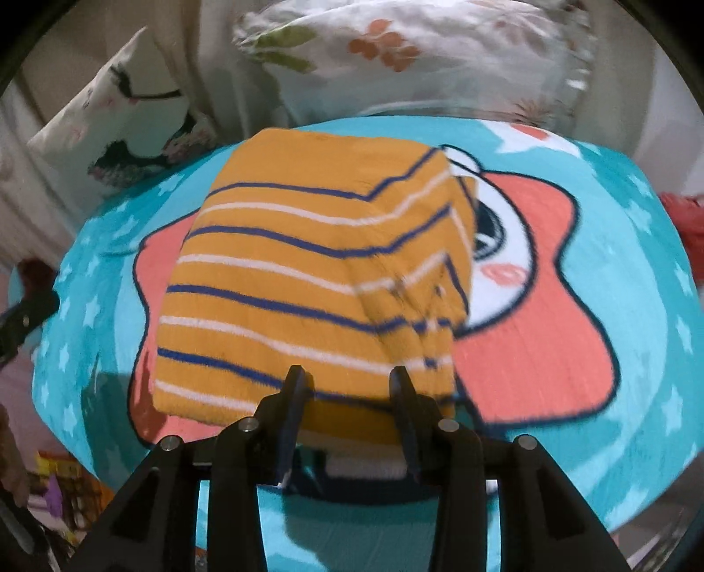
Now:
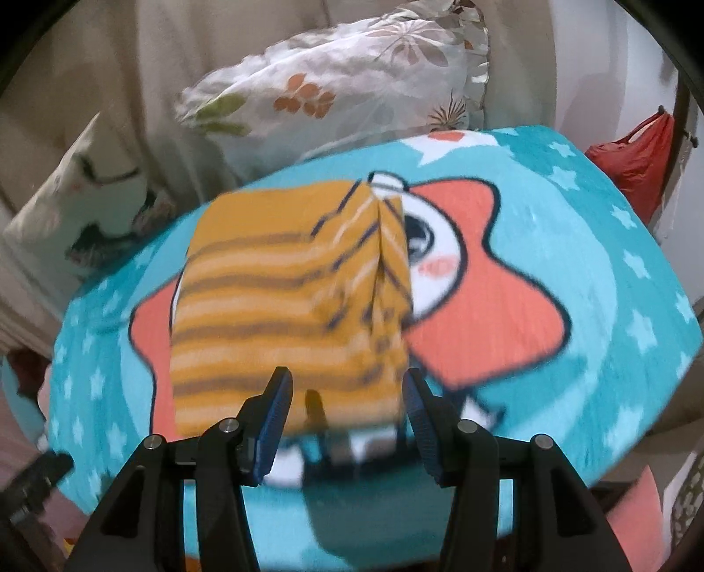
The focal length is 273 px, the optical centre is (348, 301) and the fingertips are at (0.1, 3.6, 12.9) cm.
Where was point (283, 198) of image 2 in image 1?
[340, 146]
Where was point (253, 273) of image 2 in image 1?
[288, 230]
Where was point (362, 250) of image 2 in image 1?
[429, 231]
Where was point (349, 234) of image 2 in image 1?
[415, 207]
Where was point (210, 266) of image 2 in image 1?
[235, 208]
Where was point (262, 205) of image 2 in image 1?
[313, 148]
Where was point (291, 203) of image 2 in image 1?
[349, 155]
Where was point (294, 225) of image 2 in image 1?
[349, 181]
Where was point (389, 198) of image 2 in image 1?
[463, 178]
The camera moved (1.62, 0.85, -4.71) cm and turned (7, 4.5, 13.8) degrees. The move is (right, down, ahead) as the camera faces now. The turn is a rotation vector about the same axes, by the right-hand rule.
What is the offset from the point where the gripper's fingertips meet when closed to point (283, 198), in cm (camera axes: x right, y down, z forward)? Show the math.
Match in image 1: (340, 146)
Lens distortion: too large to triangulate
Depth by eye ~ 26.8 cm
Right of the camera ~ -6.9 cm
Down from the camera ~ -10.9 cm
From the fingertips = (right, down, depth) - fingertips = (-6.9, -10.9, 26.8) - (0.1, 3.6, 12.9) = (-7.0, -14.5, 13.9) cm
Is that point where the fingertips would close? no
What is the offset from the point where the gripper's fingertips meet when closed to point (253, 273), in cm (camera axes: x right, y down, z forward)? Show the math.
Match in image 1: (288, 230)
Lens distortion: small
Without the rotation = (288, 230) rotated by (-7, -4.5, -13.8) degrees = (255, 282)
Parallax in y = 282 - 273 = 9 px, too small to triangulate
Depth by eye ~ 21.1 cm
Right of the camera ~ -7.7 cm
Down from the camera ~ -2.3 cm
From the fingertips = (right, down, depth) - fingertips = (-7.7, -2.3, 21.1) - (0.1, 3.6, 12.9) = (-7.8, -5.9, 8.2) cm
Is that point where the fingertips would close? no
